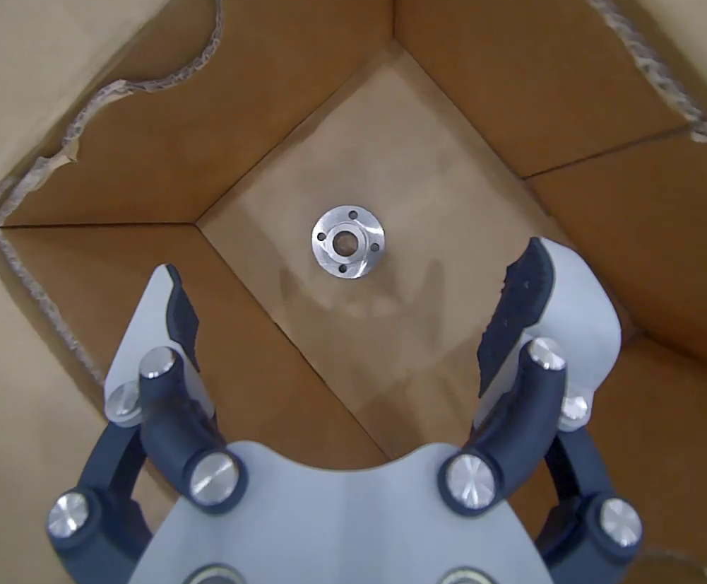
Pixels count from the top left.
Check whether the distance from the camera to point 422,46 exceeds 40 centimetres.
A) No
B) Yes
A
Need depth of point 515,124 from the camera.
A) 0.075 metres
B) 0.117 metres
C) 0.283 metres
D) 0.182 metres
D
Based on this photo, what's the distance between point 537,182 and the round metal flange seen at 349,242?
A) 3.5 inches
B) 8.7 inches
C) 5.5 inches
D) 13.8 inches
C
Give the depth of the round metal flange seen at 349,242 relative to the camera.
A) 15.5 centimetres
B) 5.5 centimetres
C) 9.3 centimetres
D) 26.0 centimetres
D
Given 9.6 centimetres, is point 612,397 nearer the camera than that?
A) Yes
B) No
B
